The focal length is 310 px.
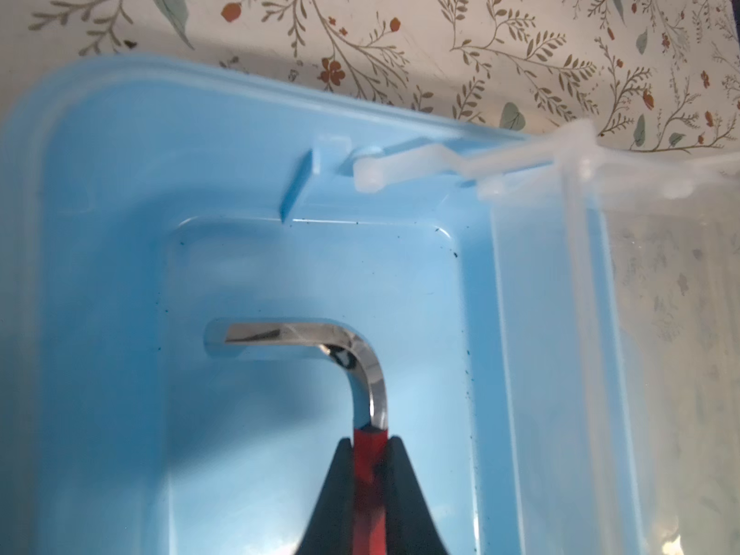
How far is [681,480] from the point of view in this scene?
0.23 metres

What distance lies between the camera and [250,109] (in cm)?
7.1

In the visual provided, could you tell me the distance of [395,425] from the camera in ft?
0.48

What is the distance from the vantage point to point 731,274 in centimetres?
30.0

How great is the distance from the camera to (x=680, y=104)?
29.3 cm

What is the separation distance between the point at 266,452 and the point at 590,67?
325 millimetres

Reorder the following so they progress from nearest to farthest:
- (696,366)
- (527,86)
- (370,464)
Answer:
(370,464) < (527,86) < (696,366)

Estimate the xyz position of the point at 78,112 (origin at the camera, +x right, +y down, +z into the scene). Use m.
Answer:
(-0.055, -0.029, 0.059)

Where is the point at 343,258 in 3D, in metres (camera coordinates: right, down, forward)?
(-0.012, -0.008, 0.143)

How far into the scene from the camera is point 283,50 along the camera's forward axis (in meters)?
0.14

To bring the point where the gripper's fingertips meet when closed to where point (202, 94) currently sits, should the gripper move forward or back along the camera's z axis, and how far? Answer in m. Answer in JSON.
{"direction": "back", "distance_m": 0.029}

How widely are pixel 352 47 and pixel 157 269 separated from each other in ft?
0.45

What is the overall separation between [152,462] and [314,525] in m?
0.07

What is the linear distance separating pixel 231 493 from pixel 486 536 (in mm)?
129

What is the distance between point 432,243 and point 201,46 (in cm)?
13.2

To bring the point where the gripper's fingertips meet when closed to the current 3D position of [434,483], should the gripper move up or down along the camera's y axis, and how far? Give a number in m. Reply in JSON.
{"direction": "down", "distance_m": 0.043}

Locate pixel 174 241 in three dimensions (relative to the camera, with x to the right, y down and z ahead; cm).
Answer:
(-7.4, -1.3, 11.7)

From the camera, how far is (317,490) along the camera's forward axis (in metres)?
0.13

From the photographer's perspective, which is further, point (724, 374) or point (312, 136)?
point (724, 374)

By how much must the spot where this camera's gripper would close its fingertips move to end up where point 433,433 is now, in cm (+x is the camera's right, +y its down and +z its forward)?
(3.3, 2.1, 6.1)

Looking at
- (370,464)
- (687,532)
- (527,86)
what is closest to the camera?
(370,464)

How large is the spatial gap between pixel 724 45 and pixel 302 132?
526 mm

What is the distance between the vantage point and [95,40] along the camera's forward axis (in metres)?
0.12

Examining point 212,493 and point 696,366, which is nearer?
point 212,493

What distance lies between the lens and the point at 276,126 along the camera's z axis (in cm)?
7.8

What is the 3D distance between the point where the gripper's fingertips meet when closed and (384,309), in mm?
67
